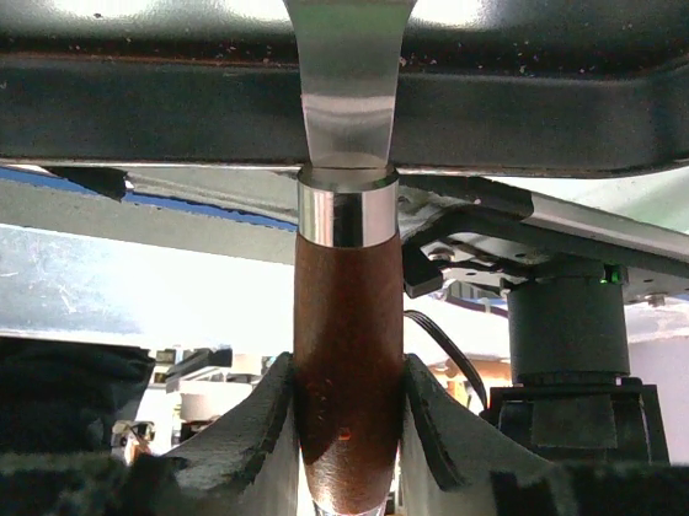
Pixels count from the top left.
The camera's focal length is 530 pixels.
Jaw opening for the brown wooden handle at 347,277 (cm)? Digits only.
=> 2.4
How far from the camera would you say the brown wooden handle at 347,277 is (cm)? Digits only.
=> 11.0
